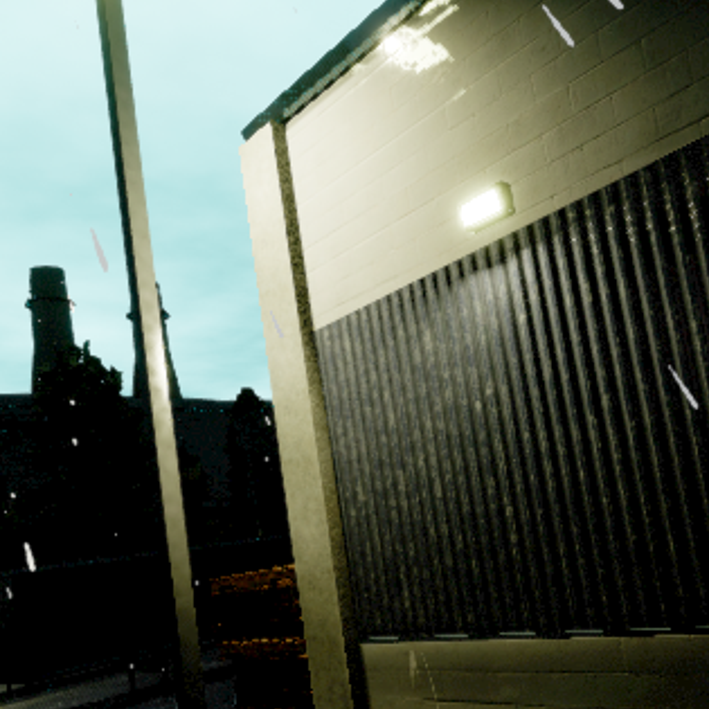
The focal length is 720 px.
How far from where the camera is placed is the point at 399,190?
751 centimetres

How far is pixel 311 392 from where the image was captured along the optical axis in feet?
26.8

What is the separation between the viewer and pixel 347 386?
7.95m

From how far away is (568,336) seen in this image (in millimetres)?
5804

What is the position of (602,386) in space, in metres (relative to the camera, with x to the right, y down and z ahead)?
(1.98, 0.24, 5.52)

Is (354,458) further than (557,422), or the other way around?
(354,458)

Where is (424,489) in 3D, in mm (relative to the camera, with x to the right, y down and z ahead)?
(699, 1327, 6957)

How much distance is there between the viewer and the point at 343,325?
807cm

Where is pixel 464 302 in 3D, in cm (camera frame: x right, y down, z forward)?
(105, -47, 672)

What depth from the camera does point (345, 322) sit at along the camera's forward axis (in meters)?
8.05

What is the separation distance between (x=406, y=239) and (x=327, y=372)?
1786 mm

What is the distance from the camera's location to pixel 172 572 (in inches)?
255

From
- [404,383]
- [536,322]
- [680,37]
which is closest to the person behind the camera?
[680,37]

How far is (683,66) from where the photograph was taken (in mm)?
5235

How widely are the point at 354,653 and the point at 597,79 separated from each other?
5.95m

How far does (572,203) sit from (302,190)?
3758 millimetres

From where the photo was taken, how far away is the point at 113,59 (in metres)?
7.76

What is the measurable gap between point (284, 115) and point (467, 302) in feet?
12.0

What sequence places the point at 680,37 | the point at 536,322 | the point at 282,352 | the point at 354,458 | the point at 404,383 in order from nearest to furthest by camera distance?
1. the point at 680,37
2. the point at 536,322
3. the point at 404,383
4. the point at 354,458
5. the point at 282,352

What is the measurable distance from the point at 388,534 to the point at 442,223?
123 inches

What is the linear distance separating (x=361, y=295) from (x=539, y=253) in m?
2.31

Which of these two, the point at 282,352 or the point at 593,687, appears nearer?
the point at 593,687

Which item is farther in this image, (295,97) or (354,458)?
(295,97)
